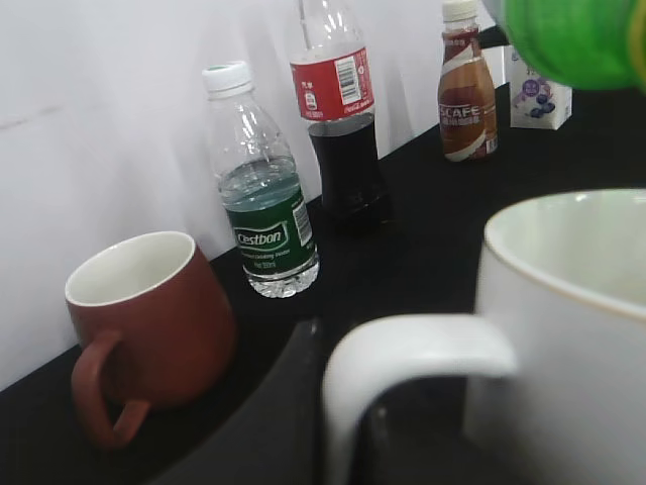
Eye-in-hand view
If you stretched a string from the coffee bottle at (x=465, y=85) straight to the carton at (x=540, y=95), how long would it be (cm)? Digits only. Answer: 10.1
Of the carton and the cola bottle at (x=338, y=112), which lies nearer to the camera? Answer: cola bottle
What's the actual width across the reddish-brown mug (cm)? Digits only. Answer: 8.4
